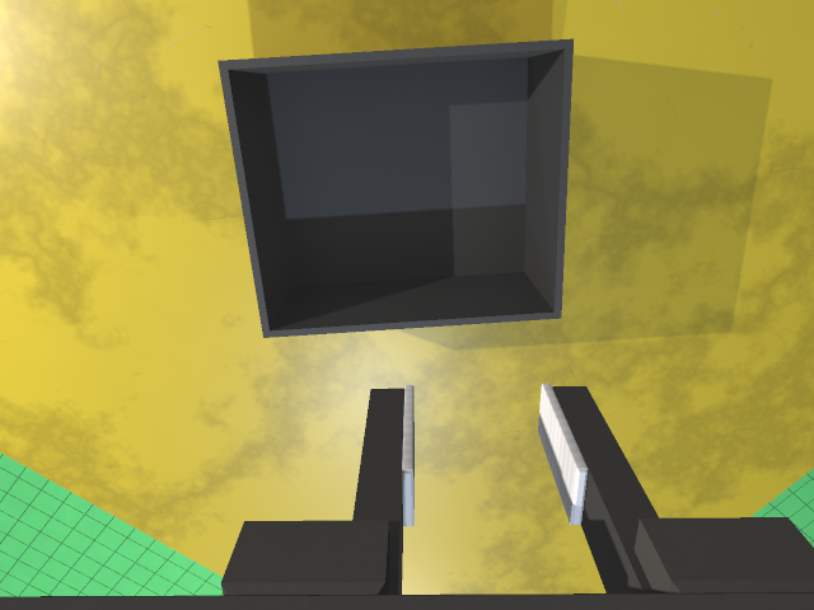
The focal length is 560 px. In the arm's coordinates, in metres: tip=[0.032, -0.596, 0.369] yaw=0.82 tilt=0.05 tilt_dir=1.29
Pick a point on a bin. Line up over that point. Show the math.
Bin: pixel (403, 184)
Going straight down, the gripper lands at: (411, 173)
Gap right in the image ≈ -0.004 m
Gap up in the image ≈ -0.007 m
Image right, in the arm's axes = (cos(yaw), sin(yaw)) = (cos(0.82), sin(0.82)) = (0.682, 0.731)
Image up, in the arm's axes = (-sin(yaw), cos(yaw)) = (-0.731, 0.682)
Move = gap right · image right + gap up · image up = -0.004 · (0.682, 0.731) + (-0.007) · (-0.731, 0.682) = (0.002, -0.008) m
Goal = tip + move = (0.032, -0.596) + (0.002, -0.008) = (0.034, -0.604) m
Distance to move = √(0.002² + (-0.008)²) = 0.008 m
Lined up before the move (within 0.02 m)? 0.008 < 0.02, so yes
